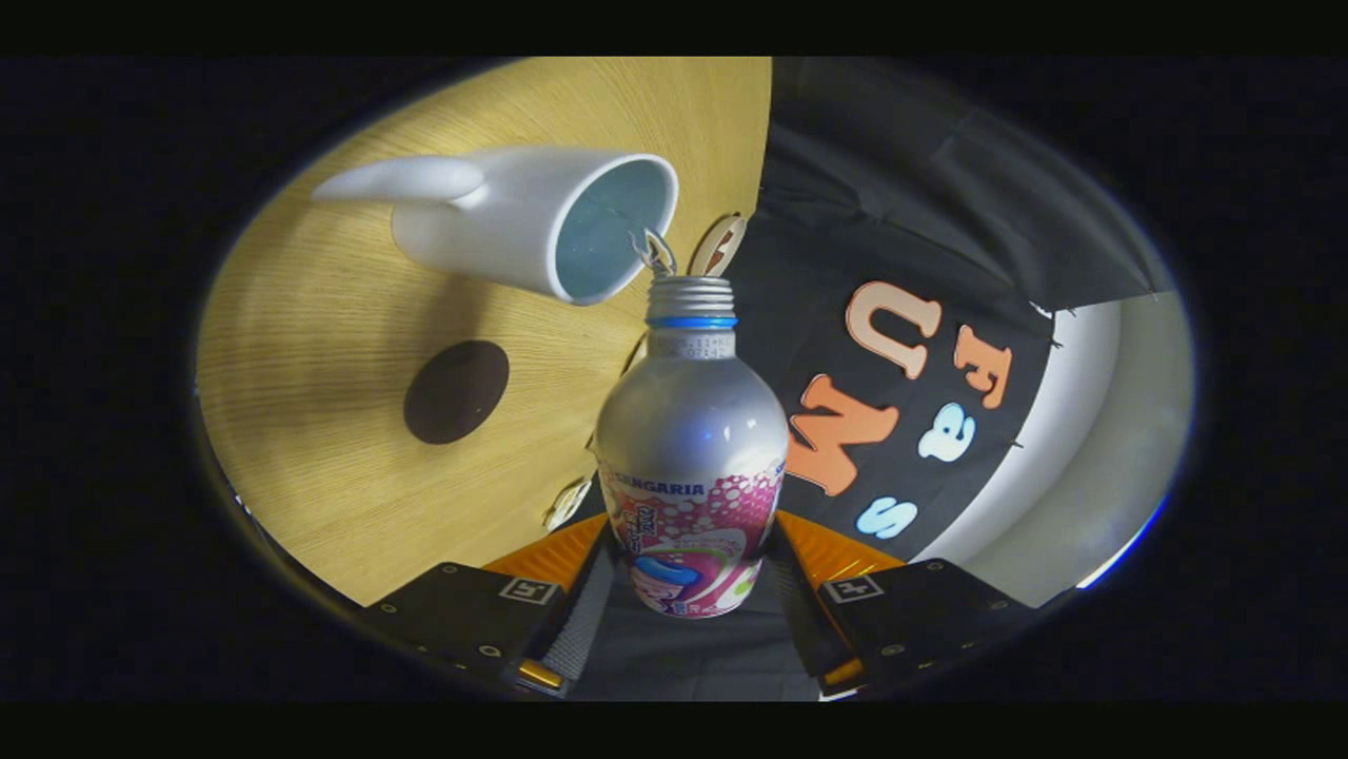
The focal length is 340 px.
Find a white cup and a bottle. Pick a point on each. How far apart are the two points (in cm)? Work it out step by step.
White cup: at (537, 215), depth: about 8.0 cm
Bottle: at (690, 464), depth: about 9.0 cm
Gap across the image: about 9.2 cm
Depth gap = 9.0 - 8.0 = 1.0 cm
Total distance = sqrt(gap across the image^2 + depth gap^2) = sqrt(9.2^2 + 1.0^2) = 9.3 cm
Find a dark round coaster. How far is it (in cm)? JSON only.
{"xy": [456, 391], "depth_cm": 22.5}
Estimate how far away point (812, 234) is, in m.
0.771
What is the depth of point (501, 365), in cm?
26.4
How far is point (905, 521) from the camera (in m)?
0.853
